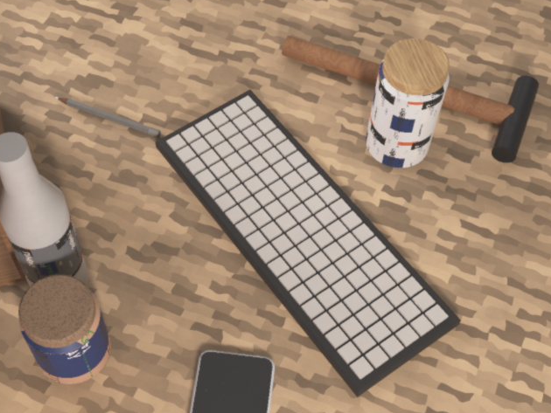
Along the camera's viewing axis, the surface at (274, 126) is 0.999 m out.
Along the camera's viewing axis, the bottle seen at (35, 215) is 0.766 m out.
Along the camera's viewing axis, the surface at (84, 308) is 0.784 m out.
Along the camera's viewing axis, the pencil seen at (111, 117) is 1.011 m out.
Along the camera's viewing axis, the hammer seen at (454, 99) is 1.020 m out.
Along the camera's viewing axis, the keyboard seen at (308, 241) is 0.922 m out.
